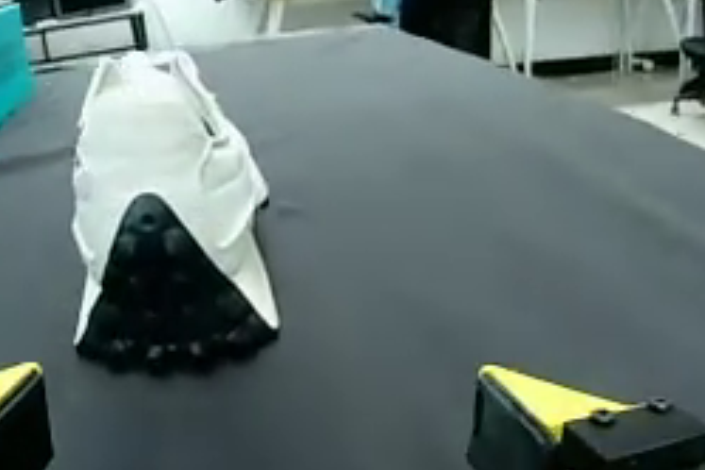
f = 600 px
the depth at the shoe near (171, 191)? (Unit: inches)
9.2 in
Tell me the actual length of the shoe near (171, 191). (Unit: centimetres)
13.5 cm
